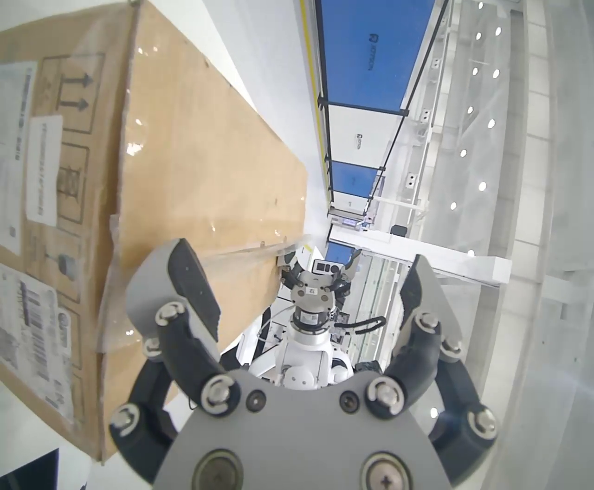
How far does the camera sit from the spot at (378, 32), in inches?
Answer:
74.5 inches
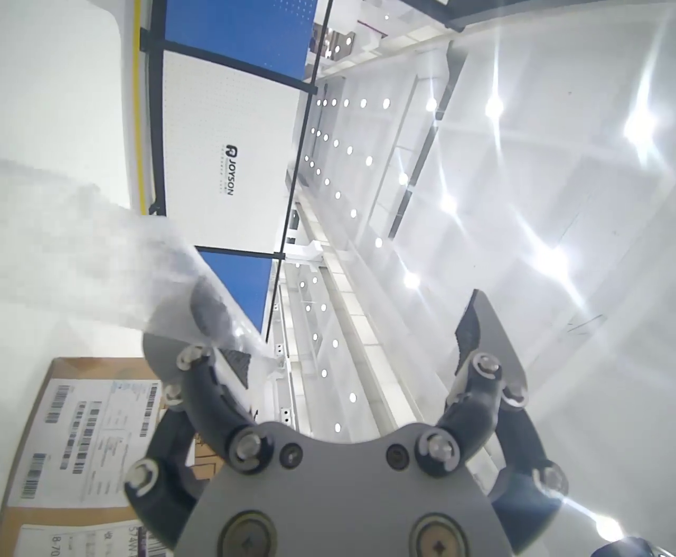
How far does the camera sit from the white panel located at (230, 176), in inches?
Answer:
82.3 inches
